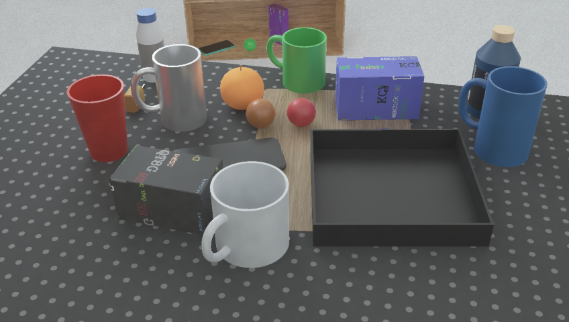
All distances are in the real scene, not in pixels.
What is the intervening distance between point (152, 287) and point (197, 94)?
324mm

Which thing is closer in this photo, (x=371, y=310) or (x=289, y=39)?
(x=371, y=310)

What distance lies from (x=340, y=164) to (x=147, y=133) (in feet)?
0.95

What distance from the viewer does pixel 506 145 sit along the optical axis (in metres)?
0.86

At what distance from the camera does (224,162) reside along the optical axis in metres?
0.89

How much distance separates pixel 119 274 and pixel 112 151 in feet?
0.72

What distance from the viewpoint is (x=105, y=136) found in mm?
873

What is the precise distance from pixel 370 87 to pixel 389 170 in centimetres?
13.8

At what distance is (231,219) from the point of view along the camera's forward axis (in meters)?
0.70

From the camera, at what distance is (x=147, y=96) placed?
1043 mm

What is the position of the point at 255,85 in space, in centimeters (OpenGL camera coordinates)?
(-4.4, 11.3, -97.1)

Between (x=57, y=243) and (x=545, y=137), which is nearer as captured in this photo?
(x=57, y=243)

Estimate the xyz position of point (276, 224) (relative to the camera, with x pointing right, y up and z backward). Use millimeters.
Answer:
(-8, -70, -715)

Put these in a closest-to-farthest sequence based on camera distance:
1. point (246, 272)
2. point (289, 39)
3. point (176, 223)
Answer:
point (246, 272), point (176, 223), point (289, 39)

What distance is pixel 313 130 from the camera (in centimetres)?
89.7

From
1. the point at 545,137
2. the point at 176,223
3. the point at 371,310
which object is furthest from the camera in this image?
the point at 545,137

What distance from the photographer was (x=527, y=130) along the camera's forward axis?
0.85 metres

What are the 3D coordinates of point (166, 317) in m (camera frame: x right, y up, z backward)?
(-0.124, -0.165, -0.684)

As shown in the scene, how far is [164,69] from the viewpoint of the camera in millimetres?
902

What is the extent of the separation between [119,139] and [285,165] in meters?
0.23

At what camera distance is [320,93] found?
41.04 inches

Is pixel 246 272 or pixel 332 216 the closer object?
pixel 246 272

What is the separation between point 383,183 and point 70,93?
16.93 inches
